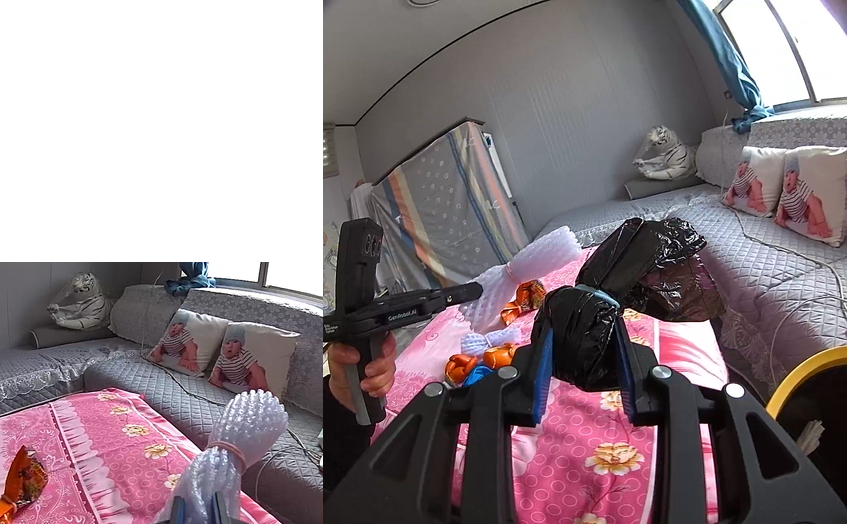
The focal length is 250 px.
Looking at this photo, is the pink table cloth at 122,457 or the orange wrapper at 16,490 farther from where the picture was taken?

the pink table cloth

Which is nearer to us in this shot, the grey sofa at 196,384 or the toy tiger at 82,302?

the grey sofa

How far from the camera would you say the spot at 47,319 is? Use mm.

roughly 2058mm

